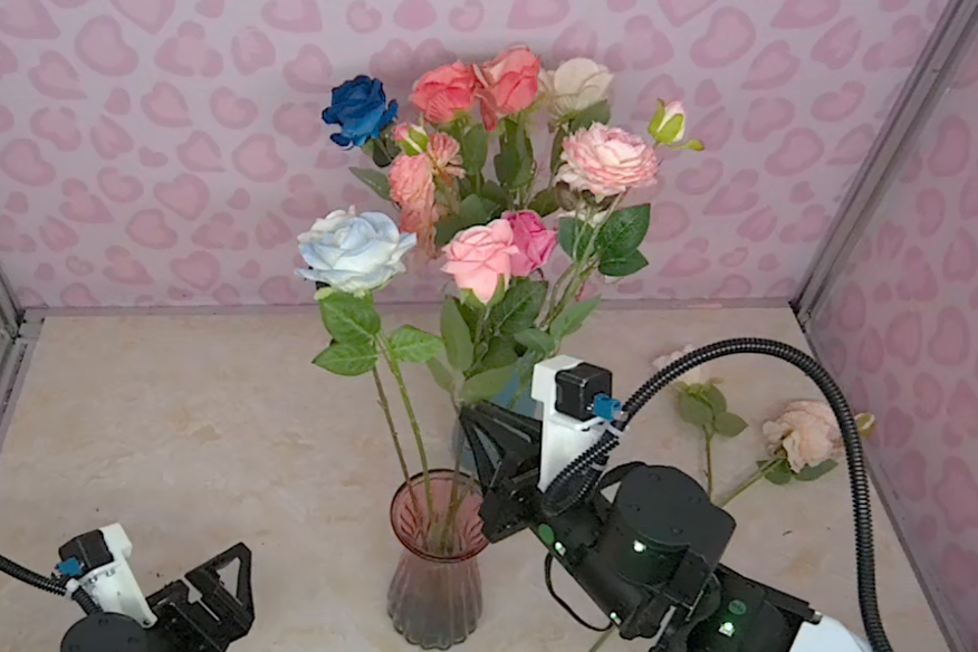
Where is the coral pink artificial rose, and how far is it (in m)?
(442, 92), 0.814 m
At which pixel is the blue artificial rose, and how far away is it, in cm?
(362, 112), 79.3 cm
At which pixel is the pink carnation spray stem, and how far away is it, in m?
(416, 176), 0.763 m
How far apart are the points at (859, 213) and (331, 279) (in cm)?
84.1
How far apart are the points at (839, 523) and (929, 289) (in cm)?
30.5
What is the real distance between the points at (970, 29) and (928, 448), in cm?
48.1
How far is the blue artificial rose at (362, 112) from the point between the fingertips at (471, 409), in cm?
31.3
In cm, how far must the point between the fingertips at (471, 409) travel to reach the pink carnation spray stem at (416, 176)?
22.8
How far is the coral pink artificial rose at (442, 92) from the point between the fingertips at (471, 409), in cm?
33.3
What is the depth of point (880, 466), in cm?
110.5
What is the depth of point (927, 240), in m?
1.021
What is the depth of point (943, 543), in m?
1.000
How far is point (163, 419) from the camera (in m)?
1.109
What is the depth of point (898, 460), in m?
1.079
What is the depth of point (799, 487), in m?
1.038
